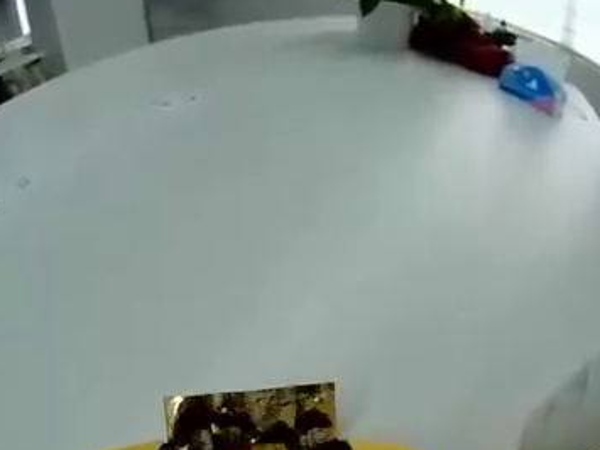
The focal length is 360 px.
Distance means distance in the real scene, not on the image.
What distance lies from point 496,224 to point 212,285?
0.213 metres

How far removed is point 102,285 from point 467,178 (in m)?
0.300

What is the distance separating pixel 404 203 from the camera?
10.09 inches

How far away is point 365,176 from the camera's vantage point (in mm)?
283

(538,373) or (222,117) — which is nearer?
(538,373)

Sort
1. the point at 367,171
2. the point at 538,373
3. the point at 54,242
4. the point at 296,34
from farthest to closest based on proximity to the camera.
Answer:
the point at 296,34
the point at 367,171
the point at 54,242
the point at 538,373

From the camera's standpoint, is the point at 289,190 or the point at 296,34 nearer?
the point at 289,190

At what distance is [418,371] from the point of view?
0.498 ft

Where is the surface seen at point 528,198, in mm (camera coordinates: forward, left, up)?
(288, -215, 35)

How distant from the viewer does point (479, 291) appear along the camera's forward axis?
7.63 inches

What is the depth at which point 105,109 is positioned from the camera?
42.9 cm

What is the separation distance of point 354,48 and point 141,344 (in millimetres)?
793

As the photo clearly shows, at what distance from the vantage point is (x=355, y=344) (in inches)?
6.39

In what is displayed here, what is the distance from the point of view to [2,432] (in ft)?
0.340

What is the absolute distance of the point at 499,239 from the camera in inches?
9.28

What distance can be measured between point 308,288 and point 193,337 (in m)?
0.065

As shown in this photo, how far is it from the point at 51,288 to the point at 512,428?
0.873ft

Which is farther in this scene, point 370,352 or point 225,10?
point 225,10

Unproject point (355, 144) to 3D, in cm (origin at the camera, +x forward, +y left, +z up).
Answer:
(32.8, -5.3, 7.5)

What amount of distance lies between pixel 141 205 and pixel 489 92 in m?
0.653

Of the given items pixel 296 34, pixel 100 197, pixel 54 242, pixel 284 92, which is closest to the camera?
pixel 54 242

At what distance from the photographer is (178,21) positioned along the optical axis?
256.7 centimetres

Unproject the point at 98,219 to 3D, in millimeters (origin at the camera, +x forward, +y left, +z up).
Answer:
(231, 144, 9)
